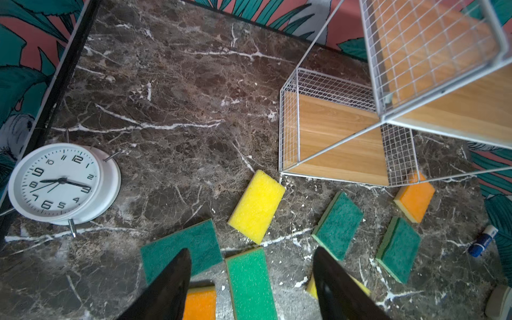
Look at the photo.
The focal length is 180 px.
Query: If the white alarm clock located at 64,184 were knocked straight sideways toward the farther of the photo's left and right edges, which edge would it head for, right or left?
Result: right
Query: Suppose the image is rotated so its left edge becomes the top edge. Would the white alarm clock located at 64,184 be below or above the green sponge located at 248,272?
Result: above
